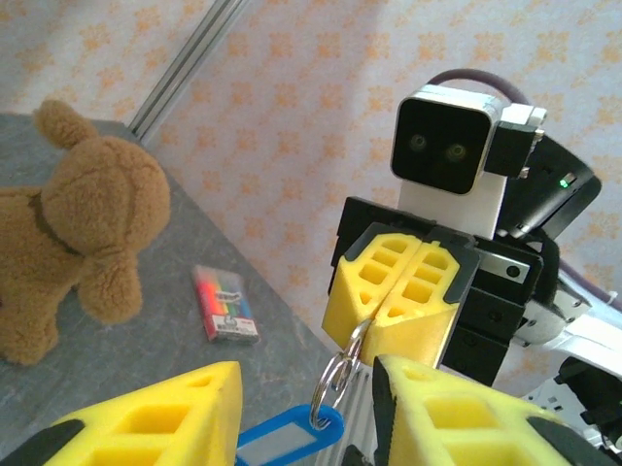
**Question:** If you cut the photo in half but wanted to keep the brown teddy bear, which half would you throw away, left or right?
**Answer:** Right.

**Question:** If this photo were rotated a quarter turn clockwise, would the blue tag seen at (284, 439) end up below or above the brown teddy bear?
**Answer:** Below.

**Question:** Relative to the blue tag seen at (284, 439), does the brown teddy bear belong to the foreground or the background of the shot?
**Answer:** The background.

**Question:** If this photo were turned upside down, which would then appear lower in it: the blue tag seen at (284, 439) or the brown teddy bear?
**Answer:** The brown teddy bear.

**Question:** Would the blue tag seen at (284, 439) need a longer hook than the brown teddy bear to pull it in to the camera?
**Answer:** No.

